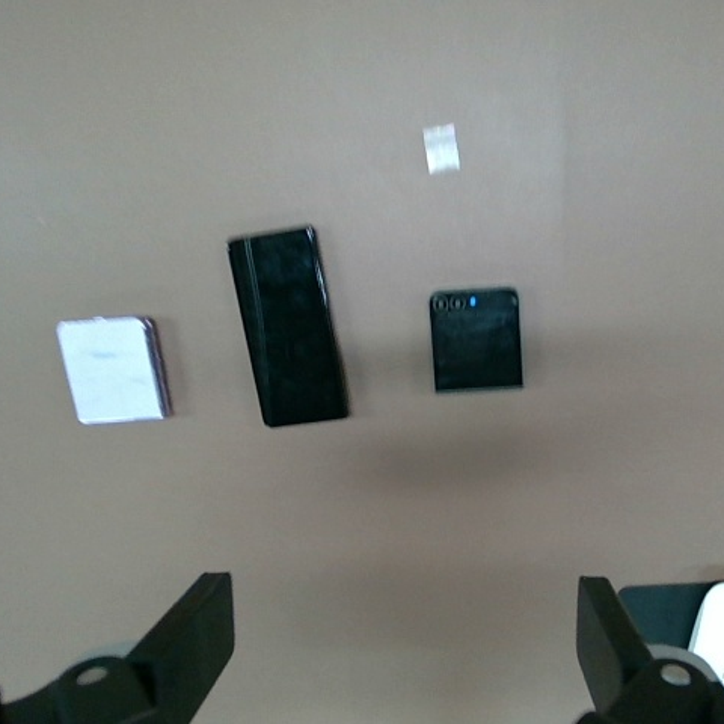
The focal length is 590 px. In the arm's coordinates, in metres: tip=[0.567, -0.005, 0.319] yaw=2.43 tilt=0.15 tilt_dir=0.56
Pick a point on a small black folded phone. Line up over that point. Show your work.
Small black folded phone: pixel (475, 337)
Going straight down, the gripper lands at: (447, 356)
Offset right in the image ≈ 0.023 m
Offset up in the image ≈ 0.016 m
Image right, in the arm's axes = (cos(yaw), sin(yaw)) = (cos(2.43), sin(2.43)) = (-0.757, 0.653)
Image up, in the arm's axes = (-sin(yaw), cos(yaw)) = (-0.653, -0.757)
Move = offset right * image right + offset up * image up = 0.023 * (-0.757, 0.653) + 0.016 * (-0.653, -0.757) = (-0.028, 0.003) m
Goal = tip + move = (0.567, -0.005) + (-0.028, 0.003) = (0.539, -0.002) m
Distance to move = sqrt((-0.028)^2 + 0.003^2) = 0.028 m
Lined up before the move (within 0.02 m)? 0.028 >= 0.02, so no
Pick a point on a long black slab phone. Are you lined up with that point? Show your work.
Long black slab phone: pixel (287, 325)
Going straight down, the gripper lands at: (447, 356)
Offset right in the image ≈ -0.130 m
Offset up in the image ≈ 0.028 m
Image right, in the arm's axes = (cos(yaw), sin(yaw)) = (cos(2.43), sin(2.43)) = (-0.757, 0.653)
Image up, in the arm's axes = (-sin(yaw), cos(yaw)) = (-0.653, -0.757)
Move = offset right * image right + offset up * image up = -0.130 * (-0.757, 0.653) + 0.028 * (-0.653, -0.757) = (0.080, -0.106) m
Goal = tip + move = (0.567, -0.005) + (0.080, -0.106) = (0.647, -0.111) m
Distance to move = sqrt(0.080^2 + (-0.106)^2) = 0.133 m
Lined up (within 0.02 m)? 0.133 >= 0.02, so no
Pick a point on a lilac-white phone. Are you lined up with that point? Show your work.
Lilac-white phone: pixel (109, 368)
Going straight down, the gripper lands at: (447, 356)
Offset right in the image ≈ -0.280 m
Offset up in the image ≈ -0.005 m
Image right, in the arm's axes = (cos(yaw), sin(yaw)) = (cos(2.43), sin(2.43)) = (-0.757, 0.653)
Image up, in the arm's axes = (-sin(yaw), cos(yaw)) = (-0.653, -0.757)
Move = offset right * image right + offset up * image up = -0.280 * (-0.757, 0.653) + (-0.005) * (-0.653, -0.757) = (0.215, -0.179) m
Goal = tip + move = (0.567, -0.005) + (0.215, -0.179) = (0.782, -0.184) m
Distance to move = sqrt(0.215^2 + (-0.179)^2) = 0.280 m
Lined up (within 0.02 m)? 0.280 >= 0.02, so no
